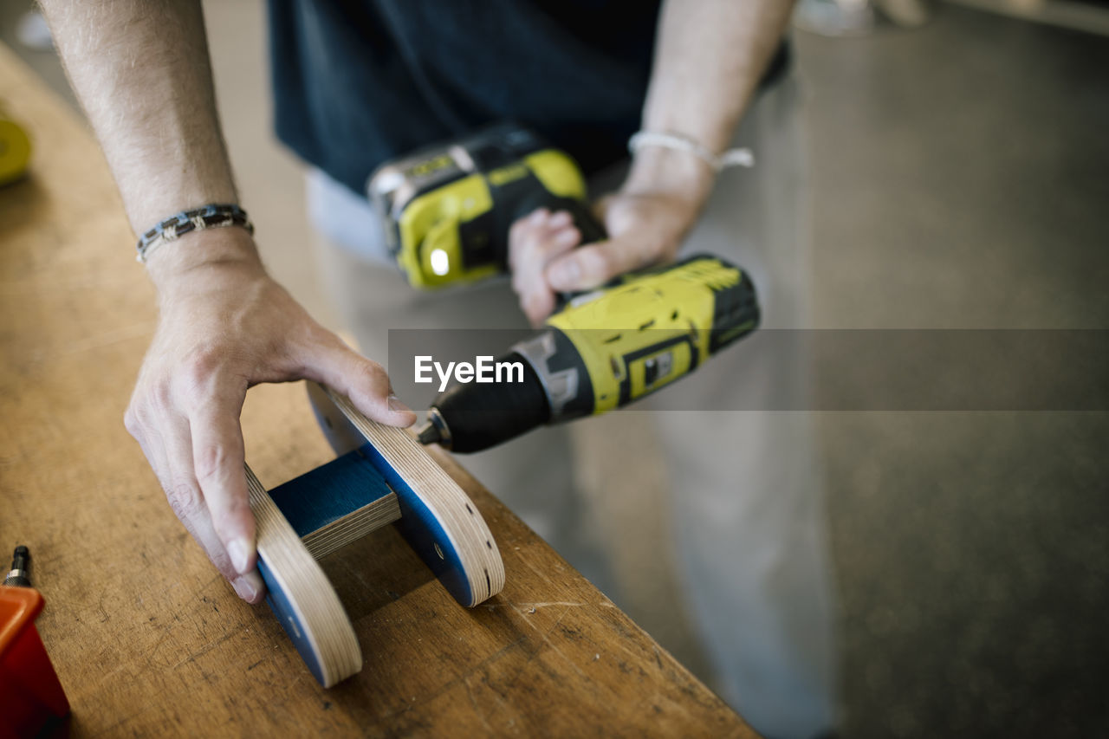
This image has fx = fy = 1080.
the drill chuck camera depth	55cm
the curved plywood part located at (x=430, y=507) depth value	48cm
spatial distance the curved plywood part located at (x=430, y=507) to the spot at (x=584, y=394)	13cm
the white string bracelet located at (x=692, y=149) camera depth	71cm
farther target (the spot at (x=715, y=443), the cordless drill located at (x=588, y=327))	the spot at (x=715, y=443)
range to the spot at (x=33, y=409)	63cm
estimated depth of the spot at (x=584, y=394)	57cm
